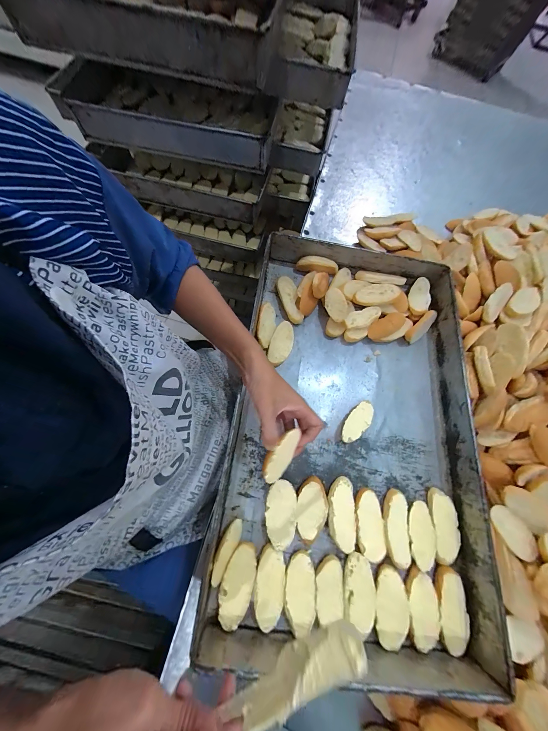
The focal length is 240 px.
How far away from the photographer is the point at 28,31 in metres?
0.336

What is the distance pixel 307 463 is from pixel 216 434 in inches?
6.03

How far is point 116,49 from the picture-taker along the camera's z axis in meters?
0.326

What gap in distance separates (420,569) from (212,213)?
2.501 feet

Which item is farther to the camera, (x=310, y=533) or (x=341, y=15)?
(x=341, y=15)

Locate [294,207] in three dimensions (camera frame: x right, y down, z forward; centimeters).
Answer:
(5.4, -41.8, 64.5)

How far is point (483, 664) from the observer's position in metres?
0.298

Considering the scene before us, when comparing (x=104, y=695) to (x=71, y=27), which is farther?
(x=71, y=27)

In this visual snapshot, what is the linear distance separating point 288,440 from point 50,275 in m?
0.278

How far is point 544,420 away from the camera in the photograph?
14.79 inches

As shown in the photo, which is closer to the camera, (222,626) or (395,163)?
(222,626)

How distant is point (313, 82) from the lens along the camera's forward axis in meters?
0.422

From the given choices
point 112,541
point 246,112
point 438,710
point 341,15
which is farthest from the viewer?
point 341,15

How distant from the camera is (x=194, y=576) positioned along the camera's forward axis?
333 mm

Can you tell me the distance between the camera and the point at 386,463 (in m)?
0.402

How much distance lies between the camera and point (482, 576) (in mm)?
319

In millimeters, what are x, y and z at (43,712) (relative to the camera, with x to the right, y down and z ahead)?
(-165, 248, 174)

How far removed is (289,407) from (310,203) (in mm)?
536

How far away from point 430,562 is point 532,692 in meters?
0.146

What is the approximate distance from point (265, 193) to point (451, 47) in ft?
7.359

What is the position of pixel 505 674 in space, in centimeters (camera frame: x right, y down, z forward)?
(26.6, 35.4, 27.9)

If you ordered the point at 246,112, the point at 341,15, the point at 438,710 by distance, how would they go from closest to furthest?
the point at 438,710 < the point at 246,112 < the point at 341,15

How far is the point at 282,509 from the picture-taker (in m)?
0.350
